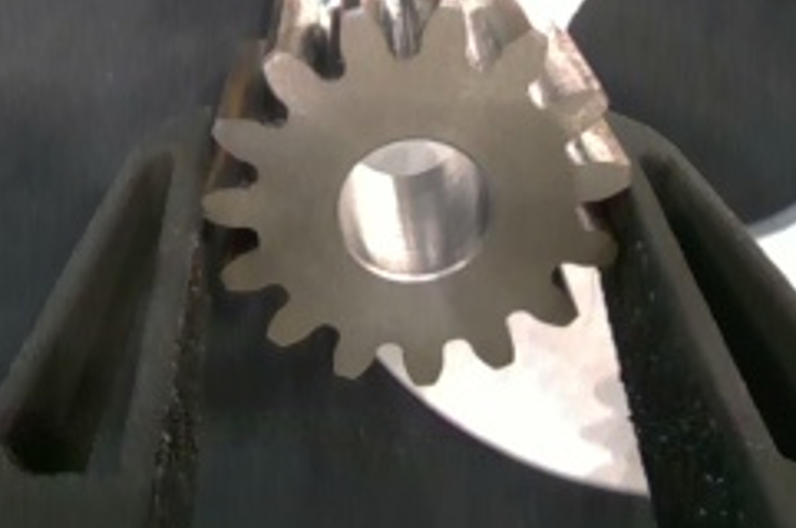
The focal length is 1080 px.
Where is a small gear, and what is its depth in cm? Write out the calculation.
Location: (411, 113)
Endpoints: (236, 76), (562, 264)
Span in pixels = √((562 − 236)² + (264 − 76)²) = 376 px
True span ≈ 3.7 cm
Distance = focal length × true span ÷ span in pixels = 1080 × 3.7 ÷ 376 = 10.6 cm
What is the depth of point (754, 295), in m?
0.09
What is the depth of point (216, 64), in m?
0.17
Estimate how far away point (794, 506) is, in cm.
7.3
